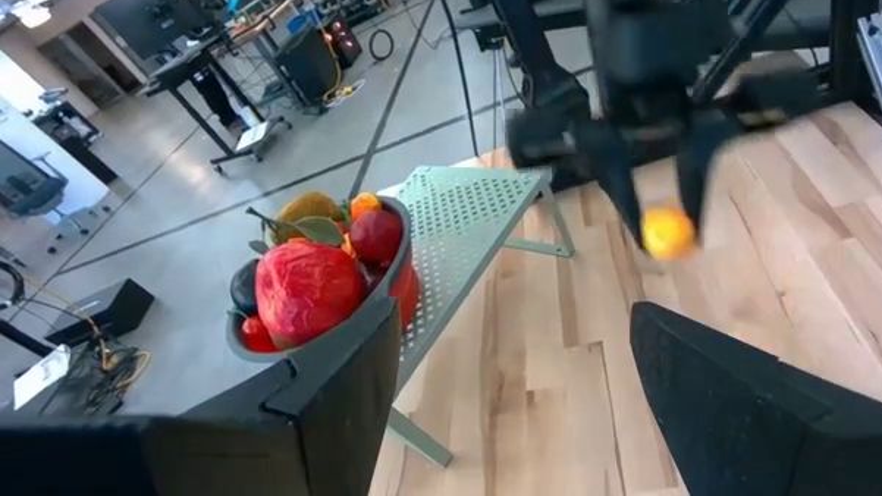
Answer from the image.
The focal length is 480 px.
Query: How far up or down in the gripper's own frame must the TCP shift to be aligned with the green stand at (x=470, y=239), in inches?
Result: Down by 4.8 in.
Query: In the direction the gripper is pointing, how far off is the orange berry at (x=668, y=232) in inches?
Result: ~6.8 in.
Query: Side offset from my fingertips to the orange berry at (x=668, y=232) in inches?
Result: Right by 4.2 in.
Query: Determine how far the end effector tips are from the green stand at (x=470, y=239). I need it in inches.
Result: ~15.8 in.
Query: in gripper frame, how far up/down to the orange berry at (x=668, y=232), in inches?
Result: Down by 1.6 in.
